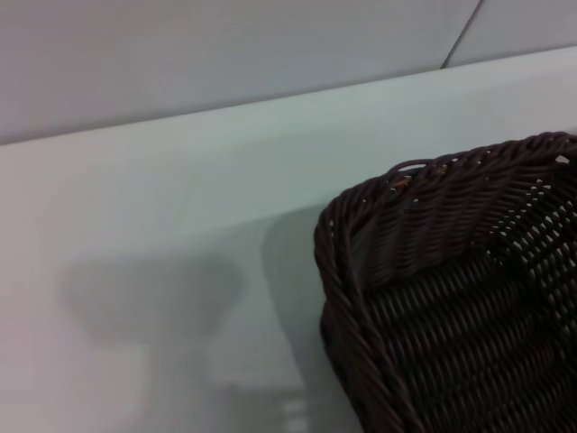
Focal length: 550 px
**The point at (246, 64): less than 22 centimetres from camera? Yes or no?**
No

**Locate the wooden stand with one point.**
I can't find the wooden stand in this picture.

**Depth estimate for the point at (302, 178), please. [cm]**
That's 45.3 centimetres.

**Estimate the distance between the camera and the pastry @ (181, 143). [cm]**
There isn't a pastry in this view.

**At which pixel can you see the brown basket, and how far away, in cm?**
(451, 299), 41.5 centimetres

